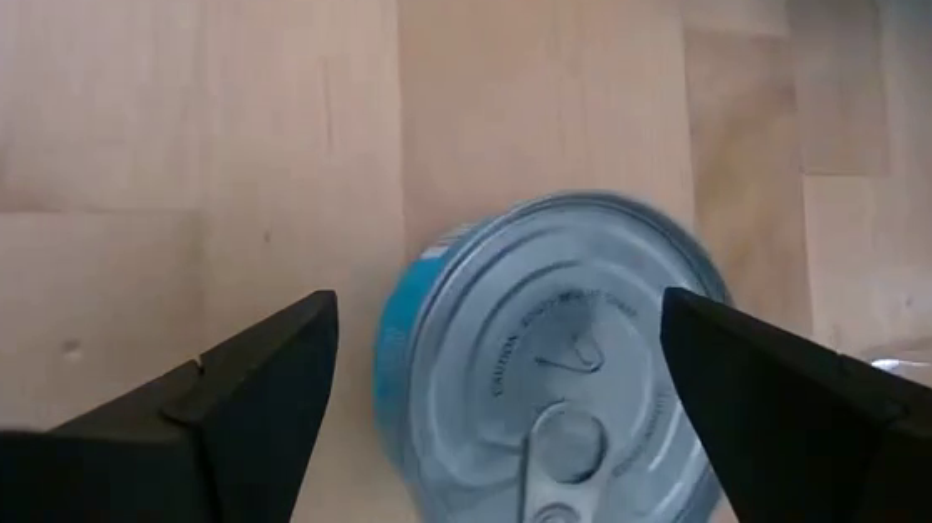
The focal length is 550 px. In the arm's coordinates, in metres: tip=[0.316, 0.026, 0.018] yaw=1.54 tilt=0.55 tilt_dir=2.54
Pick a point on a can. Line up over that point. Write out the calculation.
Can: at (521, 316)
Where the gripper would land: (507, 311)
Offset right in the picture ≈ 0.003 m
Offset up in the picture ≈ -0.001 m
Picture right, in the arm's axes = (cos(yaw), sin(yaw)) = (cos(1.54), sin(1.54)) = (0.031, 1.000)
Picture up, in the arm's axes = (-sin(yaw), cos(yaw)) = (-1.000, 0.031)
Move = offset right × picture right + offset up × picture up = 0.003 × (0.031, 1.000) + (-0.001) × (-1.000, 0.031) = (0.001, 0.003) m
New position = tip + move = (0.316, 0.026) + (0.001, 0.003) = (0.317, 0.029) m
Distance to move = √(0.001² + 0.003²) = 0.003 m
Lined up to begin with (within 0.02 m)? 0.003 < 0.02, so yes
